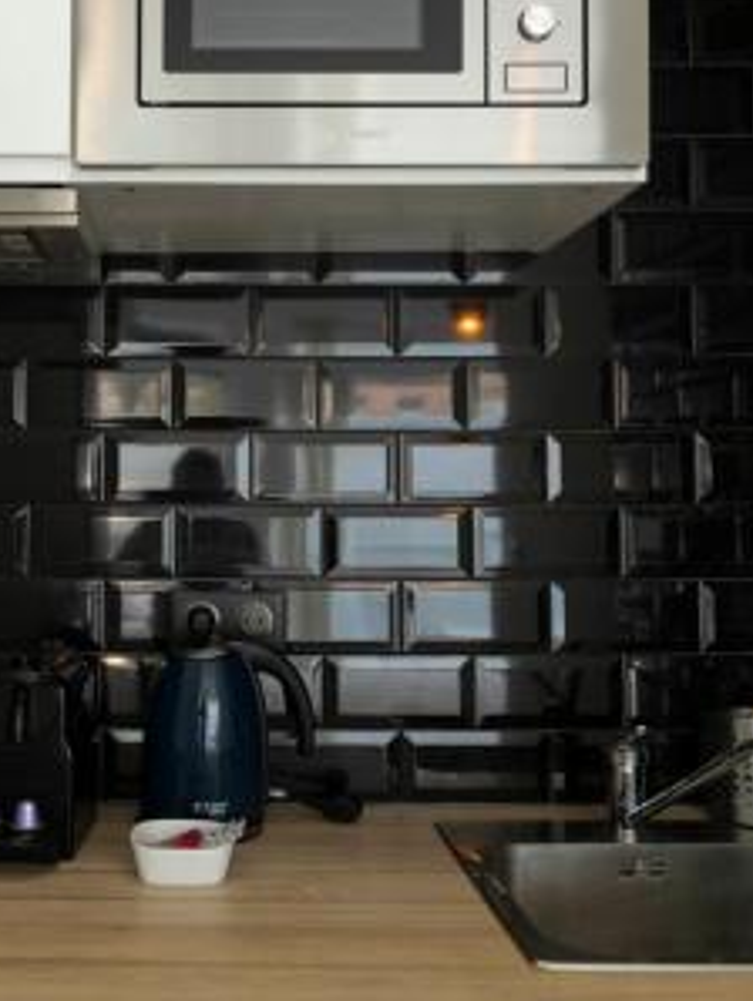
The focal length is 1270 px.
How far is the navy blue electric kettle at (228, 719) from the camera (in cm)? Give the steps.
Edges: (211, 604), (211, 820)
Actual span ~ 26.0 cm
Apparent span = 820 - 604 = 216 px
Depth = focal length * actual span / apparent span = 1270 * 26.0 / 216 = 152.9 cm
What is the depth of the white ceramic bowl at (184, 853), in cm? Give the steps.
Edges: (129, 840), (237, 840)
Actual span ~ 11.7 cm
Apparent span = 237 - 129 = 108 px
Depth = focal length * actual span / apparent span = 1270 * 11.7 / 108 = 137.6 cm
